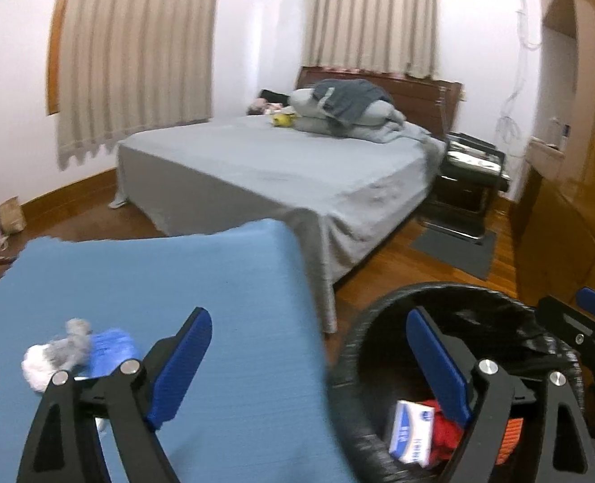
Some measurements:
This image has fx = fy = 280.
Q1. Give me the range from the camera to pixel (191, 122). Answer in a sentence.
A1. The estimated depth of pixel (191, 122) from the camera is 7.9 feet.

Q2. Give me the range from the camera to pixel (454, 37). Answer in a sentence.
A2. The estimated depth of pixel (454, 37) from the camera is 5.5 feet.

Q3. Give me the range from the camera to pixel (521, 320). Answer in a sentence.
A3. The estimated depth of pixel (521, 320) from the camera is 1.0 feet.

